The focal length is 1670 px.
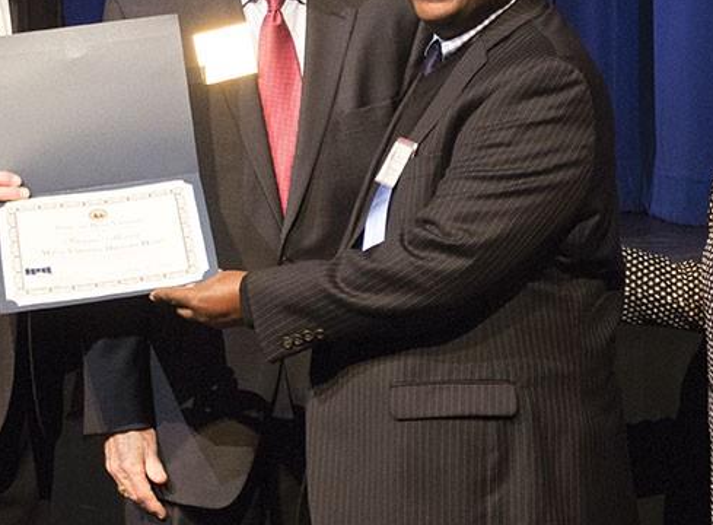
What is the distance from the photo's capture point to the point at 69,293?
2108mm

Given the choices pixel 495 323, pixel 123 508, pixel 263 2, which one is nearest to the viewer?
pixel 495 323

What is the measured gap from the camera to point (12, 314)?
2403 mm

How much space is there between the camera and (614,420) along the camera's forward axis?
217cm

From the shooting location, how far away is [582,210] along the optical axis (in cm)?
207

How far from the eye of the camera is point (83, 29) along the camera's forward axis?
7.06ft

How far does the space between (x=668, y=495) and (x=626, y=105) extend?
1.22 m

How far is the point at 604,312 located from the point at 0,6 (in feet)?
3.26

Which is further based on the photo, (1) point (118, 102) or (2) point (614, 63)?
(2) point (614, 63)

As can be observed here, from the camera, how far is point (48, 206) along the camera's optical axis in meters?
2.16

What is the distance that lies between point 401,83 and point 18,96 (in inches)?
21.4

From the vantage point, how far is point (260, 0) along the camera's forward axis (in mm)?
2446

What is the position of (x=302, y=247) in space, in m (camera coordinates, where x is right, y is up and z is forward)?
(-0.07, 0.02, 2.30)

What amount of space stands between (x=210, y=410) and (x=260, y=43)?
1.75 ft

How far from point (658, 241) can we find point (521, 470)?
1.21 m

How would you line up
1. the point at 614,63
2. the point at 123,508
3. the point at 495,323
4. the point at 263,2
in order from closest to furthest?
the point at 495,323, the point at 263,2, the point at 123,508, the point at 614,63

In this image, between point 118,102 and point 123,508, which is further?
point 123,508

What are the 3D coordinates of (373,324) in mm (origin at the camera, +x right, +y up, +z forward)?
(22, -76, 2062)

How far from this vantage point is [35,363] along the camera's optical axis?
2474 millimetres

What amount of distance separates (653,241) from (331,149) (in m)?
1.05

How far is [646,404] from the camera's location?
2668mm

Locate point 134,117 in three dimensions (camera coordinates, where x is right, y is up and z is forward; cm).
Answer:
(-29, 19, 217)
